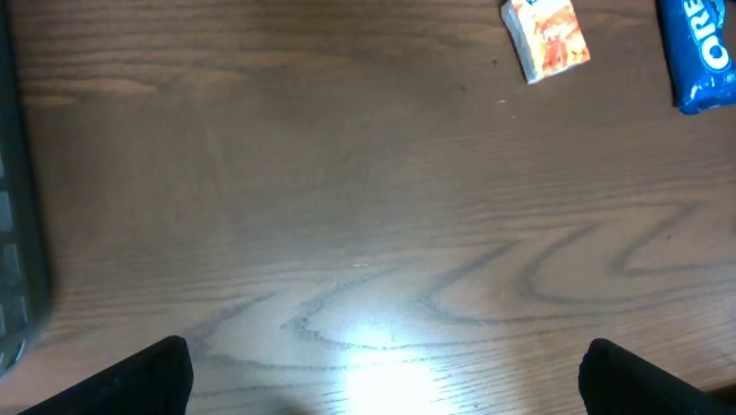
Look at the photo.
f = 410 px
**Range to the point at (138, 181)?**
around 13.4 in

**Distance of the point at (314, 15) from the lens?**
around 13.8 in

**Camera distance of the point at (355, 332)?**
around 14.1 in

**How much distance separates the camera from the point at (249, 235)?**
around 13.7 in

